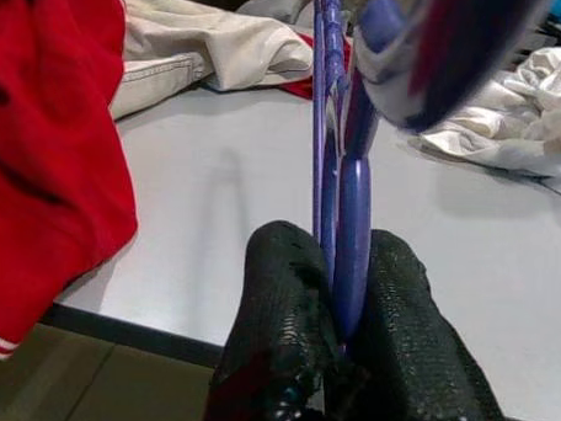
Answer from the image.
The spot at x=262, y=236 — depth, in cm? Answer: 8
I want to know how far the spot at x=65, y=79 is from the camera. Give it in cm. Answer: 27
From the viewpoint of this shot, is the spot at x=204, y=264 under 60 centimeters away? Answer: yep
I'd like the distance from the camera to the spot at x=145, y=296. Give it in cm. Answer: 24
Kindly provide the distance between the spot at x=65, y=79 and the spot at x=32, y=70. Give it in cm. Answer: 2
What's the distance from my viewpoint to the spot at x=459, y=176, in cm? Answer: 41
